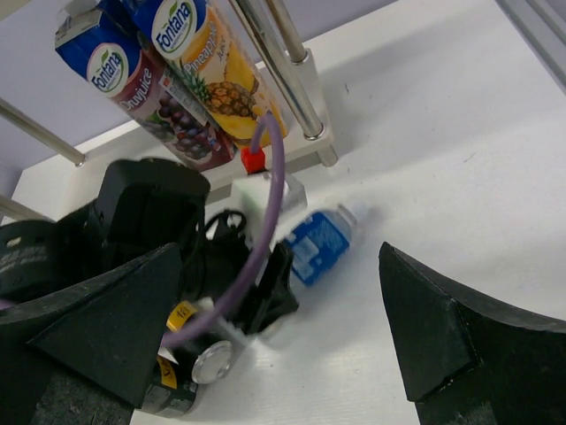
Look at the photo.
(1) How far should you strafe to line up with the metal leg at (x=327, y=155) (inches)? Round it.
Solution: Right 2 in
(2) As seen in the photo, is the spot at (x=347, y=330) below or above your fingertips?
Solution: Below
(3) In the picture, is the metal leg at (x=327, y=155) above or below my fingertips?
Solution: Above
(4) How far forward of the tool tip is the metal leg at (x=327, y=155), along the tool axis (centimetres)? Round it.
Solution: 29 cm
